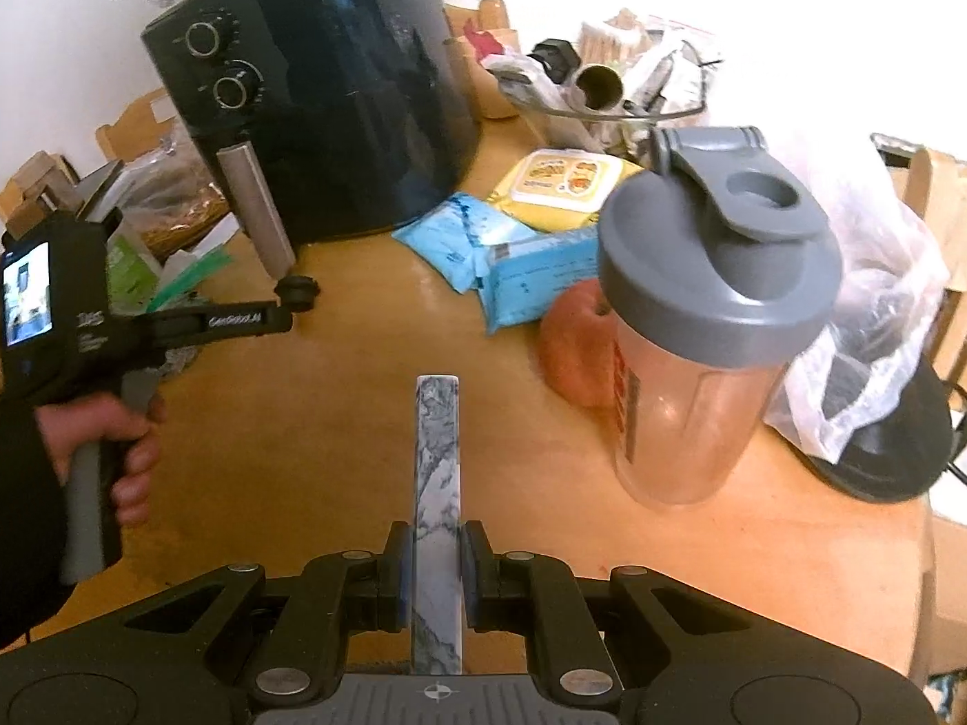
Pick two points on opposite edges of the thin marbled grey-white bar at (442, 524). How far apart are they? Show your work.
Physical size ≈ 1.3 cm
Endpoints: (411, 525), (460, 524)
Size in the image = √((460 − 411)² + (525 − 524)²) = 49 px
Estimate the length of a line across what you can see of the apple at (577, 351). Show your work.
Physical size ≈ 7.5 cm
Endpoints: (577, 282), (577, 407)
Size in the image = 407 − 282 = 125 px
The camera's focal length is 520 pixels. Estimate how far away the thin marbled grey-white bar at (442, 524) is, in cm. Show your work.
Depth = focal length × physical size / size in the image = 520 × 1.3 / 49 = 13.8 cm
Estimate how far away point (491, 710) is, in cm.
5.2
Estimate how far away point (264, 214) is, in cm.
38.3
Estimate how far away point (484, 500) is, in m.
0.303
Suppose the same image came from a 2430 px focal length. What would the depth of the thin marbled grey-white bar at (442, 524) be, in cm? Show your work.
Depth = focal length × physical size / size in the image = 2430 × 1.3 / 49 = 64.5 cm
